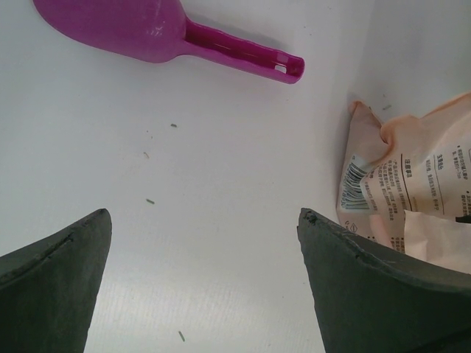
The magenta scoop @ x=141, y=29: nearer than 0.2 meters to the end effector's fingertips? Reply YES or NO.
YES
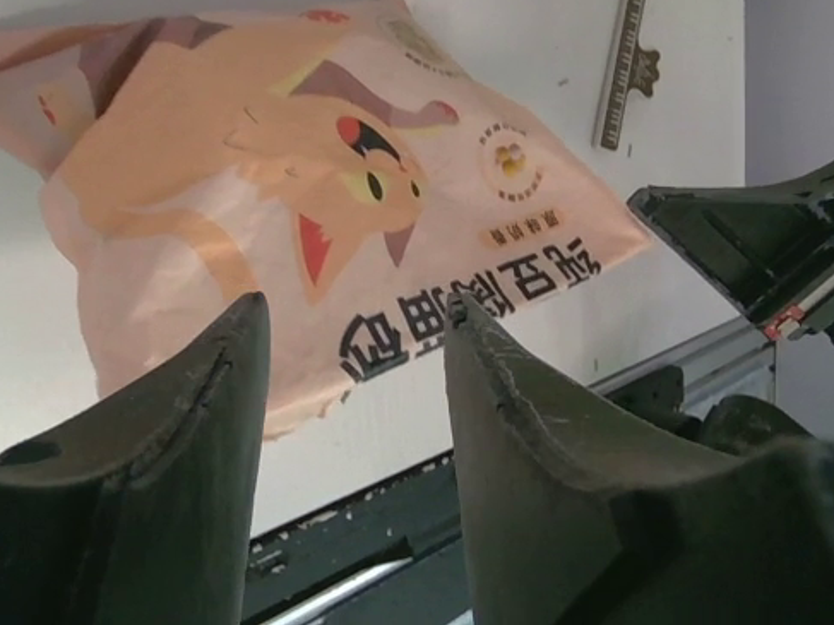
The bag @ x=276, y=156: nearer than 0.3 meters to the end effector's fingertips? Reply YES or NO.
YES
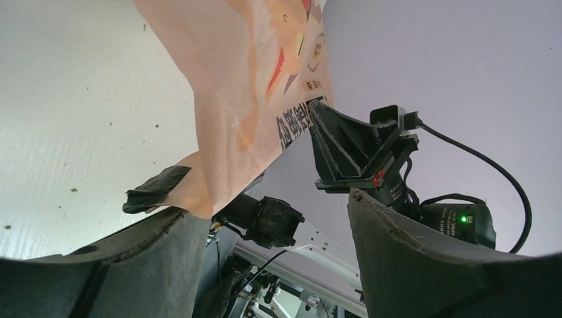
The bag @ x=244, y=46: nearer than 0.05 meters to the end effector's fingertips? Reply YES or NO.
NO
